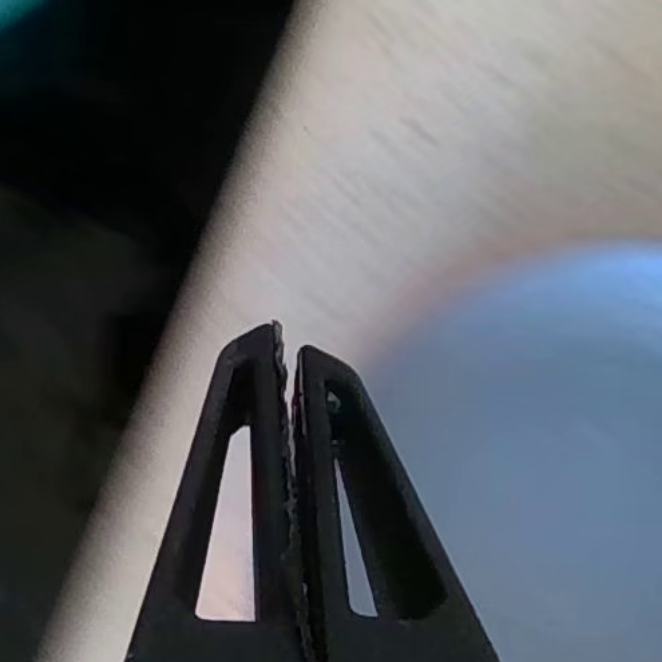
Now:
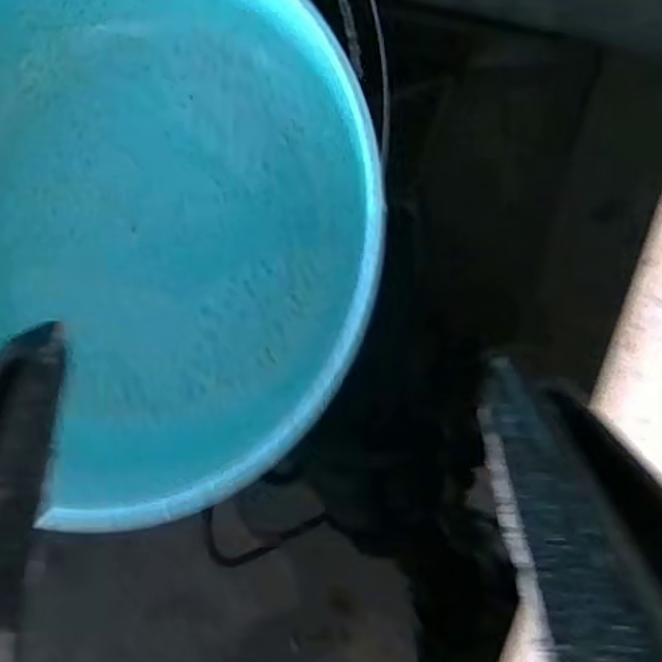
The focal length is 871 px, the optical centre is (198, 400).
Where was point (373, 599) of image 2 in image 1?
[100, 236]
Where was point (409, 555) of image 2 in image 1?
[131, 198]
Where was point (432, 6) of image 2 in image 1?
out of view
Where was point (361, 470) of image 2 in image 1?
[97, 120]
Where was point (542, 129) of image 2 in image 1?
out of view
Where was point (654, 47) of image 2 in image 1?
out of view
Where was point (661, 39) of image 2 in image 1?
out of view
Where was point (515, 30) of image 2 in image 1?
out of view
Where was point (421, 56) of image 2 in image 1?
out of view
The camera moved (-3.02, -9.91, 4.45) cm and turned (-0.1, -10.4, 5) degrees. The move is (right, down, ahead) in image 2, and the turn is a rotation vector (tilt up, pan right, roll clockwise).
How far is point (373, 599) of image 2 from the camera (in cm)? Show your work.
Match in image 1: (100, 236)
Lens distortion: small
Corrected for the turn = (100, 236) rotated by (0.1, 10.4, -5) degrees = (244, 238)
Parallax in y = 238 - 599 = -361 px
Pixels from centre = 238 - 400 = -162 px
Depth = (focal length × move down - pixels from centre × move ahead) / parallax = (871 × (-9.91) - (-162) × 4.45) / (-361) = (-8631.61 - (-720.9)) / (-361) = -7910.71 / (-361) = 21.9 cm
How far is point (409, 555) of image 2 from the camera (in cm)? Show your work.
Match in image 1: (131, 198)
Lens distortion: small
Corrected for the turn = (131, 198) rotated by (0.1, 10.4, -5) degrees = (272, 196)
Parallax in y = 196 - 555 = -359 px
Pixels from centre = 196 - 400 = -204 px
Depth = (focal length × move down - pixels from centre × move ahead) / parallax = (871 × (-9.91) - (-204) × 4.45) / (-359) = (-8631.61 - (-907.8)) / (-359) = -7723.81 / (-359) = 21.5 cm
